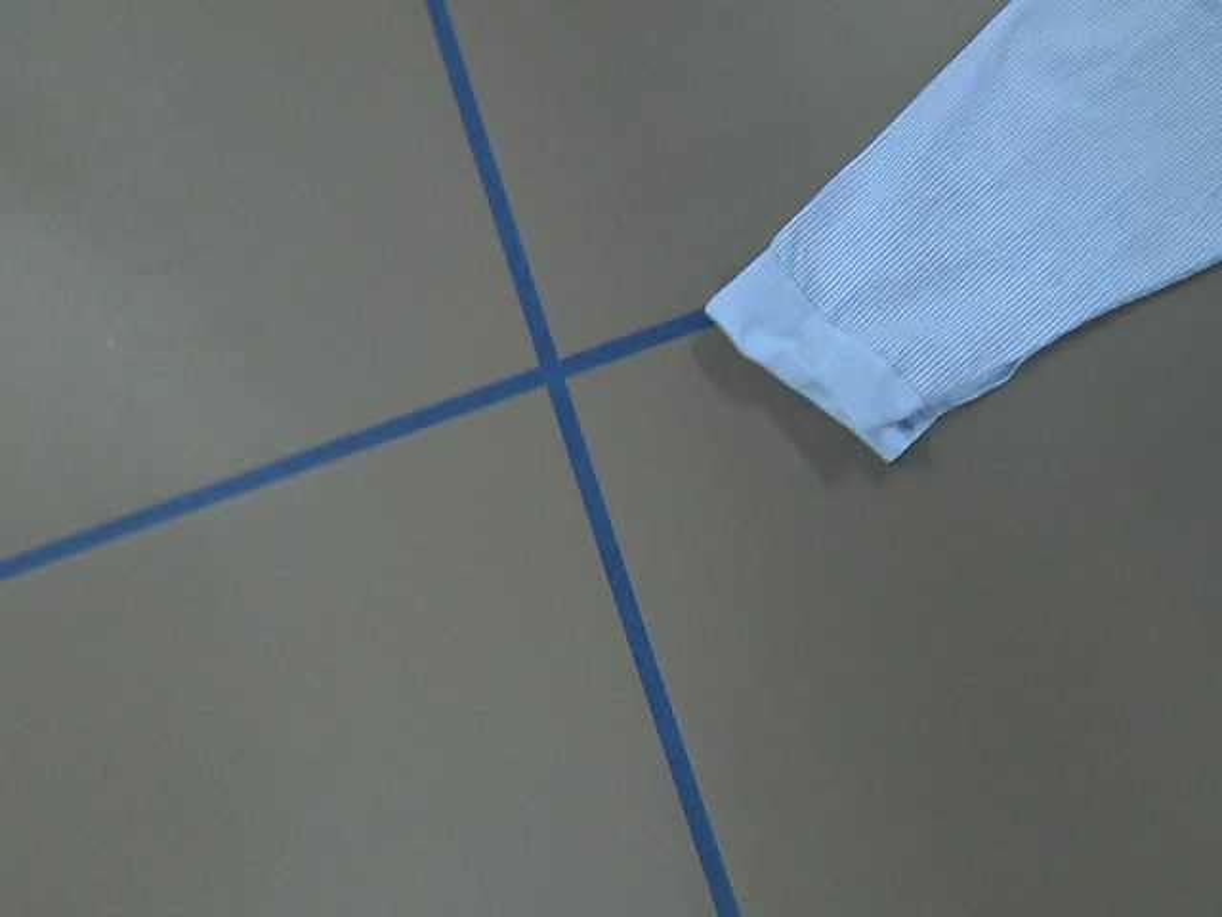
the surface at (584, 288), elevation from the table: 0.0 centimetres.
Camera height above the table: 43.5 centimetres.
